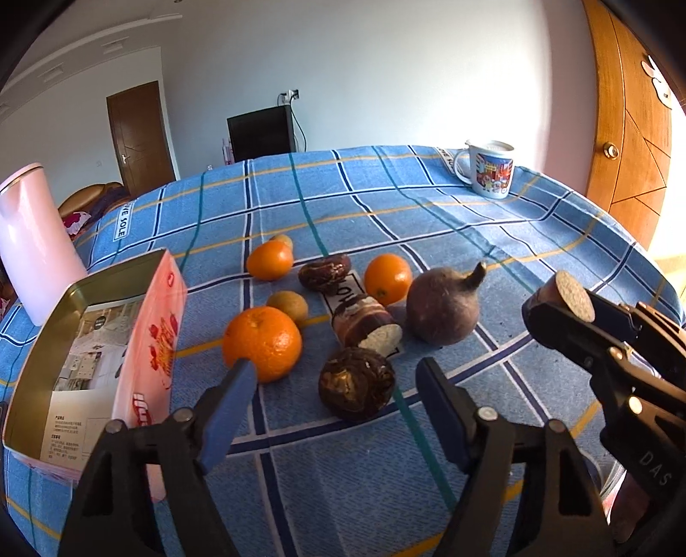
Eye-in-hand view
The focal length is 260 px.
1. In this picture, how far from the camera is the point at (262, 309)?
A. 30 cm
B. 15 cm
B
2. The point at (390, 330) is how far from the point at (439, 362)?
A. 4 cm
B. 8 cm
A
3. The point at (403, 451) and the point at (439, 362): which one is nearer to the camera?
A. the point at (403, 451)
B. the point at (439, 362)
A
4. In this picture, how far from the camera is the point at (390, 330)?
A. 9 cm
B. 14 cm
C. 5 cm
B
